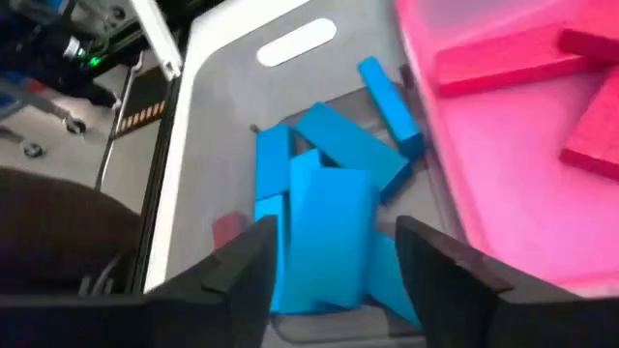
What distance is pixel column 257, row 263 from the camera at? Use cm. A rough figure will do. 8 cm
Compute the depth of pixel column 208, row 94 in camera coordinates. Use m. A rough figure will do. 0.35 m
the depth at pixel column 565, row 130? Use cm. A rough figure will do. 17 cm
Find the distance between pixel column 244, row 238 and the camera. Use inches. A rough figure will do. 3 in
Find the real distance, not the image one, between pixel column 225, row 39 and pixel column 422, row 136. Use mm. 287 mm
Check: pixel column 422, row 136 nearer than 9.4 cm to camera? no
